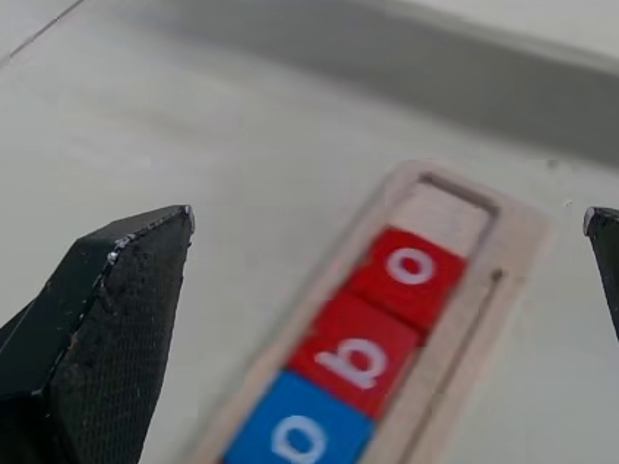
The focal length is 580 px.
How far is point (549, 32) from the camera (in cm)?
28.4
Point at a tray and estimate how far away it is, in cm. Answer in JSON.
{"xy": [514, 272], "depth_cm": 20.1}
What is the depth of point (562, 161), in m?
0.233
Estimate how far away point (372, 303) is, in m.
0.187
